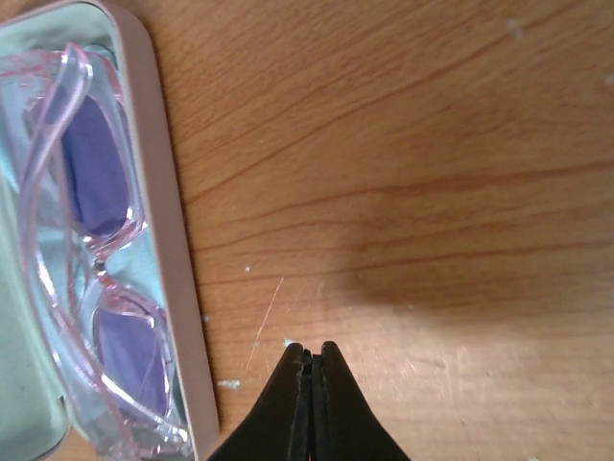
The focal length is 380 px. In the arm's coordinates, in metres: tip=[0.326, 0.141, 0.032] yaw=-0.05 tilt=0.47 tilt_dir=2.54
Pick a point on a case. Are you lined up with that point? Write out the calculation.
Case: at (35, 427)
Going straight down, the gripper lands at: (339, 321)
Gap right in the picture ≈ -0.123 m
Gap up in the picture ≈ -0.061 m
Picture right, in the arm's axes = (cos(yaw), sin(yaw)) = (cos(-0.05), sin(-0.05)) = (0.999, -0.050)
Picture up, in the arm's axes = (-sin(yaw), cos(yaw)) = (0.050, 0.999)
Move = gap right × picture right + gap up × picture up = -0.123 × (0.999, -0.050) + (-0.061) × (0.050, 0.999) = (-0.126, -0.055) m
New position = tip + move = (0.326, 0.141) + (-0.126, -0.055) = (0.200, 0.086) m
Length of the move = √((-0.126)² + (-0.055)²) = 0.137 m
Lined up (within 0.02 m)? 0.137 ≥ 0.02, so no
